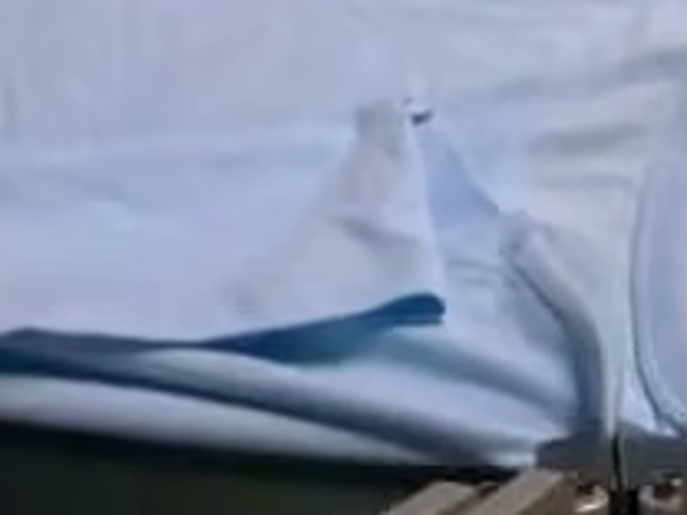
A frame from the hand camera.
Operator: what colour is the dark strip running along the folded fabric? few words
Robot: dark blue
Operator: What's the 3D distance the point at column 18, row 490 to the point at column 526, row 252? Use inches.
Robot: 5.1
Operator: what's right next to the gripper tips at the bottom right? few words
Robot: the pale fabric
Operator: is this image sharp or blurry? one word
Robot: Blurry
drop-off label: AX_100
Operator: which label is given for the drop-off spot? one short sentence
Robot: The drop-off label is AX_100.
